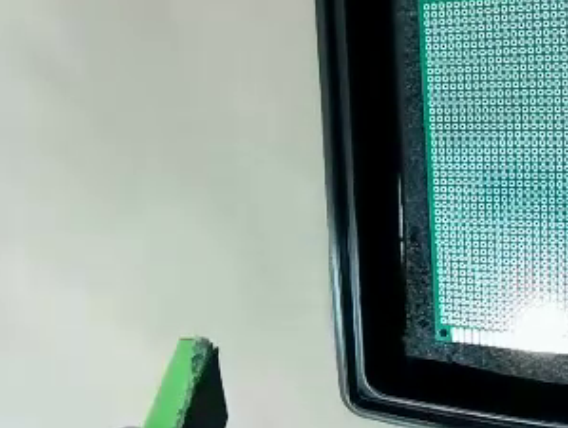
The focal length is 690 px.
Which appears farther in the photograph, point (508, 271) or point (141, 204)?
point (141, 204)

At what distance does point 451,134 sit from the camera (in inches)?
8.36

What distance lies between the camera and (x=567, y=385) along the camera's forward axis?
209 millimetres

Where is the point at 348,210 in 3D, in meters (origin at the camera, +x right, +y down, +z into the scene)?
(0.021, -0.001, 0.220)

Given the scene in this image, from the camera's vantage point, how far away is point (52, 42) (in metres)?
0.315

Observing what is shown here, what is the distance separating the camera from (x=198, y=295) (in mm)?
302

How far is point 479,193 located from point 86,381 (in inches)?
10.11

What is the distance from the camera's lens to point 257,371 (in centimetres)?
29.5

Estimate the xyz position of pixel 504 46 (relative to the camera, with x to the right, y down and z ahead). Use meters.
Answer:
(0.066, -0.051, 0.195)

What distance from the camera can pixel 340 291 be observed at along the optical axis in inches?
8.98

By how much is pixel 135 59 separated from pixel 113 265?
10.2 centimetres

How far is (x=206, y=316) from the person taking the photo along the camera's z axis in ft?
0.993

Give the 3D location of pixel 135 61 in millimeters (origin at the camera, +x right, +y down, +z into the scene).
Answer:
(-65, -64, 287)

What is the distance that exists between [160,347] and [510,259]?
0.181 metres

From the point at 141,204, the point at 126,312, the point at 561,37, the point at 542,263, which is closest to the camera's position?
the point at 561,37

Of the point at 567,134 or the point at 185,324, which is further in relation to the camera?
the point at 185,324

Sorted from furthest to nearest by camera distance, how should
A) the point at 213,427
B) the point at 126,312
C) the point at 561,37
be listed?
the point at 126,312 > the point at 561,37 > the point at 213,427

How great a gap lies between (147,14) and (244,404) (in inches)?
6.92

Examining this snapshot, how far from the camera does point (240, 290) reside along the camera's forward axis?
0.287 m

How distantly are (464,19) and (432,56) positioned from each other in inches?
0.63

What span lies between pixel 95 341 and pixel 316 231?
0.526 feet

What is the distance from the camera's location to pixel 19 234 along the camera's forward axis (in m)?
0.368

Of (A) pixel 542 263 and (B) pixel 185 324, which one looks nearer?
(A) pixel 542 263
